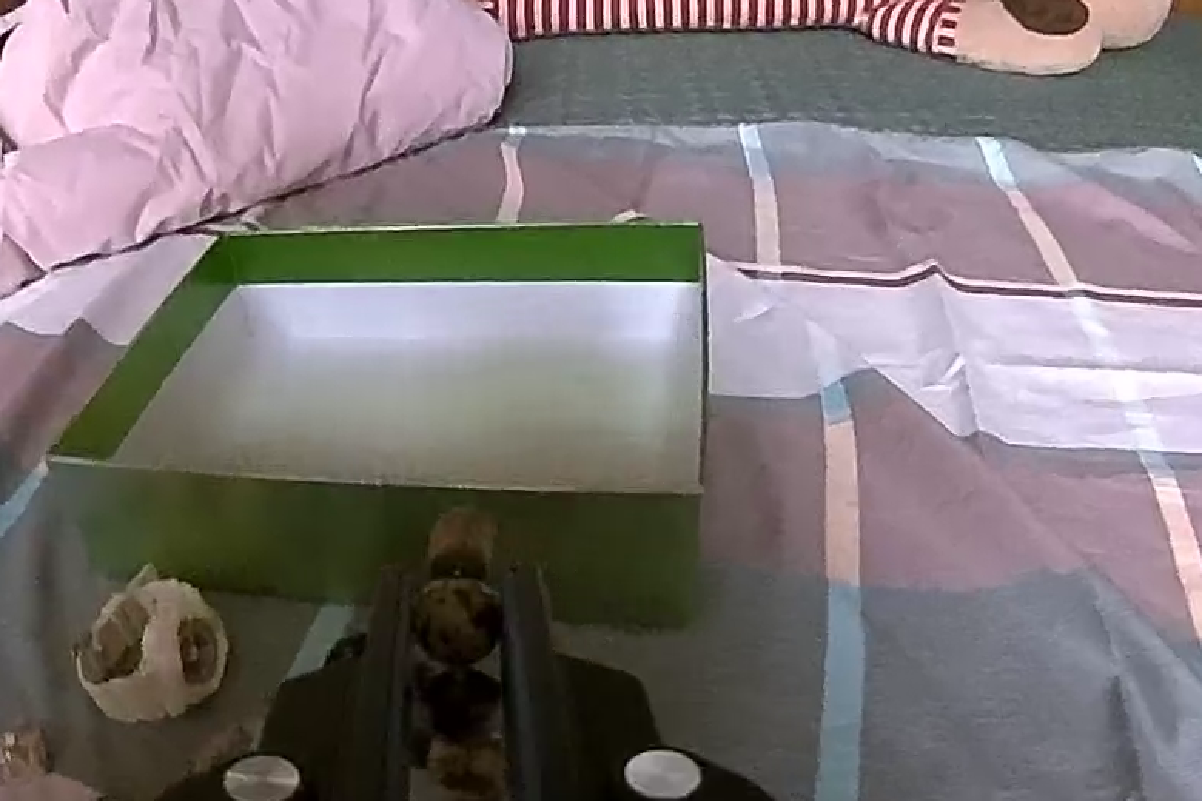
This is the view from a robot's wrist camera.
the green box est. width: 292 mm.
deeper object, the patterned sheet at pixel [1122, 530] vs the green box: The green box.
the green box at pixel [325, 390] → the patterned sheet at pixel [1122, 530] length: 411 mm.
